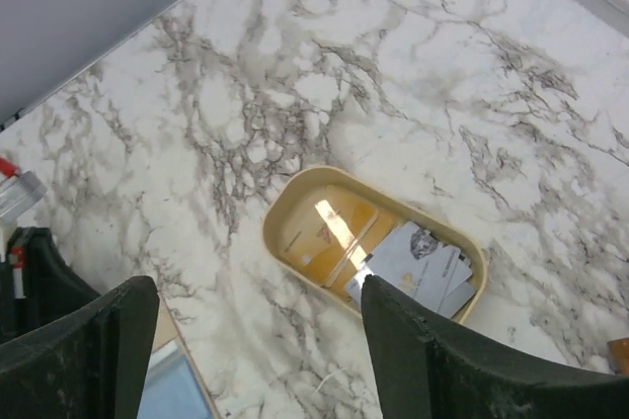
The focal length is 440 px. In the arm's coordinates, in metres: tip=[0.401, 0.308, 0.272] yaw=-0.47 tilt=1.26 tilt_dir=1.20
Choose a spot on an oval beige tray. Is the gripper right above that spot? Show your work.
Oval beige tray: pixel (316, 177)
Spot straight below the gripper: (358, 355)
Offset right in the picture ≈ -0.023 m
Offset up in the picture ≈ 0.160 m
Picture right, in the arm's axes = (cos(yaw), sin(yaw)) = (cos(-0.47), sin(-0.47)) = (0.892, -0.453)
Picture up, in the arm's axes = (-sin(yaw), cos(yaw)) = (0.453, 0.892)
Move = offset right × picture right + offset up × picture up = -0.023 × (0.892, -0.453) + 0.160 × (0.453, 0.892) = (0.052, 0.153) m
Goal = tip + move = (0.401, 0.308) + (0.052, 0.153) = (0.453, 0.461) m
Distance to move = √(0.052² + 0.153²) = 0.162 m
Lined up (within 0.02 m)? 0.162 ≥ 0.02, so no
